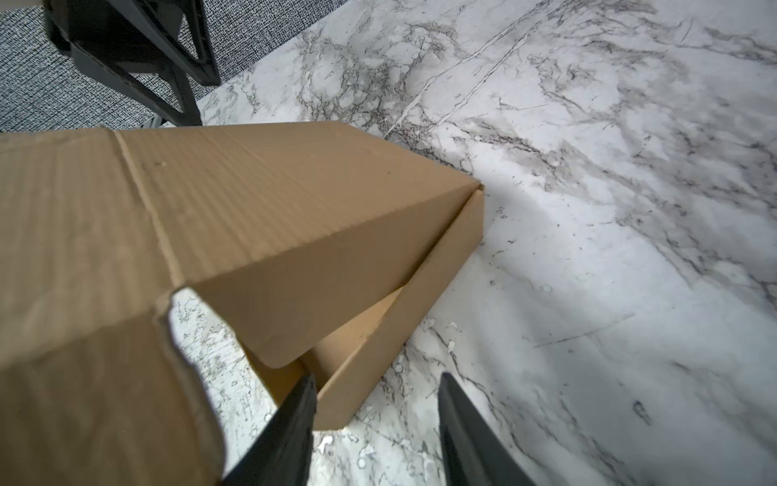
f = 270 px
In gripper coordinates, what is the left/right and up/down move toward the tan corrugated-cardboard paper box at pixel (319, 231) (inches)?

0.8 left; 1.8 up

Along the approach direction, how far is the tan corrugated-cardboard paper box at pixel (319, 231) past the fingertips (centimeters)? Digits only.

2.2

